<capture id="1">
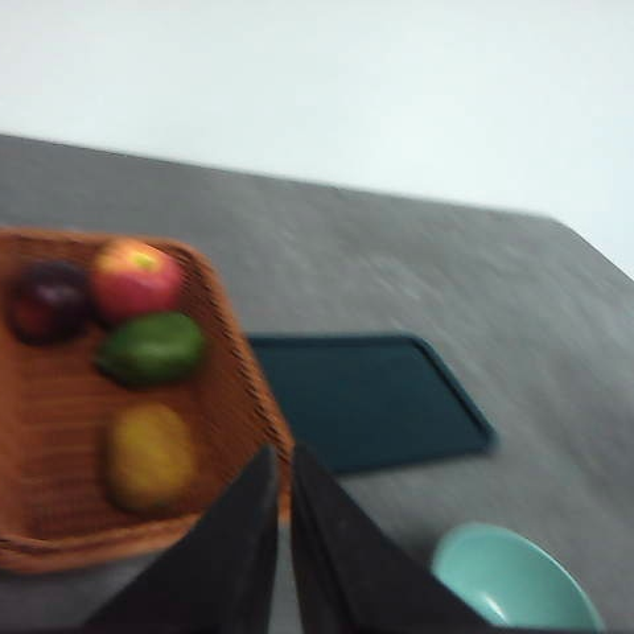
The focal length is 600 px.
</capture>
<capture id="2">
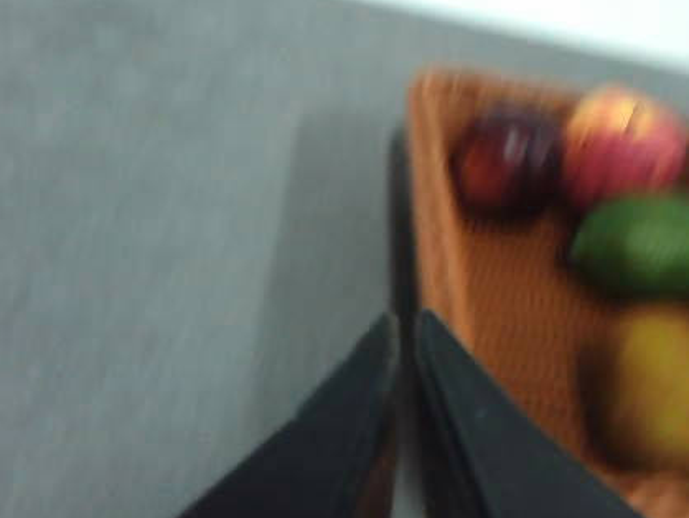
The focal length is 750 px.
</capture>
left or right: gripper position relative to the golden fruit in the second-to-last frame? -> right
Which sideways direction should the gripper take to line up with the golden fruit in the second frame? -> right
